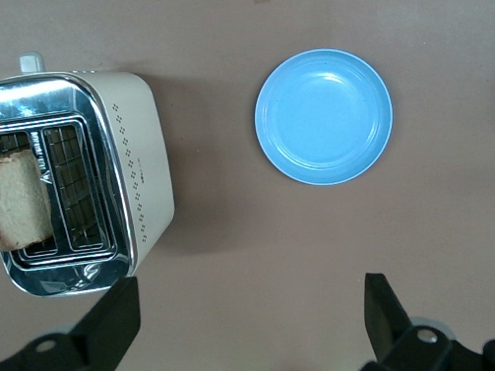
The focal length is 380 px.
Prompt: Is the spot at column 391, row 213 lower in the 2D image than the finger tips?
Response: No.

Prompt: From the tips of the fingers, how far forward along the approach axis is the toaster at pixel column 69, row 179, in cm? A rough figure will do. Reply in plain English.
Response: The approach-axis offset between the TCP and the toaster at pixel column 69, row 179 is 25 centimeters.

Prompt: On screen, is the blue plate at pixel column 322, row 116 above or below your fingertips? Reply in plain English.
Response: The blue plate at pixel column 322, row 116 appears above the fingertips in the photo.

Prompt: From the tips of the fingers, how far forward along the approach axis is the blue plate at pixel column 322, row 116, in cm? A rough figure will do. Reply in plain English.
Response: The approach-axis offset between the TCP and the blue plate at pixel column 322, row 116 is 41 centimeters.

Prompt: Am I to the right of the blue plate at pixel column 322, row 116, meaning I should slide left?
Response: No

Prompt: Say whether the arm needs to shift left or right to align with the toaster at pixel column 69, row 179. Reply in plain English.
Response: To center on the toaster at pixel column 69, row 179, the arm must translate left.

